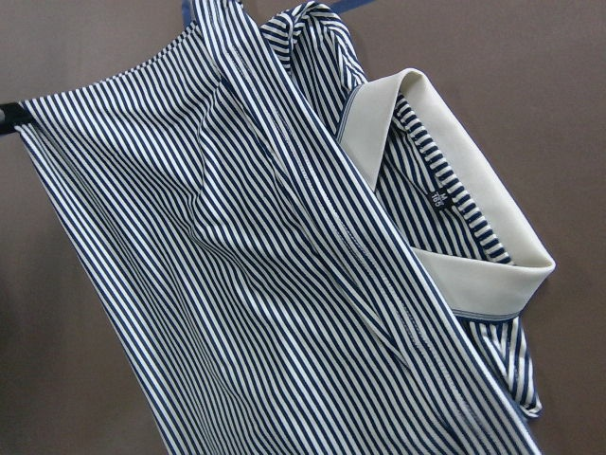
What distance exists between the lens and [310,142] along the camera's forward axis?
11.56 inches

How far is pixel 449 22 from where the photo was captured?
309 millimetres

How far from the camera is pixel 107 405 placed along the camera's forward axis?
1.394 ft

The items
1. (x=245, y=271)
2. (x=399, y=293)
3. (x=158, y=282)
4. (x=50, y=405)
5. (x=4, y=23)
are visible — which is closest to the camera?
(x=399, y=293)

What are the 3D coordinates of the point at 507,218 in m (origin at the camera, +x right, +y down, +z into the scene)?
(0.128, -0.005, 0.275)

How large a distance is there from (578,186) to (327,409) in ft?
0.699

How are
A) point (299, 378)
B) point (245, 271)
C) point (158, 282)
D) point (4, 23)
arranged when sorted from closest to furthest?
point (299, 378) → point (245, 271) → point (158, 282) → point (4, 23)

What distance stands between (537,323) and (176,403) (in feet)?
0.858

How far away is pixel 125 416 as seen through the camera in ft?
1.362

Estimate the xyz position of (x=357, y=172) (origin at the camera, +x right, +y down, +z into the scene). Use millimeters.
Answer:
(34, -34, 283)

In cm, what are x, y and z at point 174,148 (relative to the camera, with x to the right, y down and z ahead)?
(-10.0, -6.0, 33.8)

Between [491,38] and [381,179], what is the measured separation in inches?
4.74

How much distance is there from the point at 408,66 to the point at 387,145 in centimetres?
6.2

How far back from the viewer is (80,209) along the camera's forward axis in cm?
35.6

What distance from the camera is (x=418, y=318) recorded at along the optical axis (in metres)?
0.266

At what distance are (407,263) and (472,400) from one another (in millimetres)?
87

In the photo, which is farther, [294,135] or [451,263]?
[294,135]

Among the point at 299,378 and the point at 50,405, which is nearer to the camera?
the point at 299,378

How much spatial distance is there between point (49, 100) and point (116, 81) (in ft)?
0.184

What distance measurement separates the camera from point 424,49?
0.315 metres

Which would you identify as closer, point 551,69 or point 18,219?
point 551,69

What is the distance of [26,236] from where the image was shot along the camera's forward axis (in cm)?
47.9

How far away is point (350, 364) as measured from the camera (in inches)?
11.16
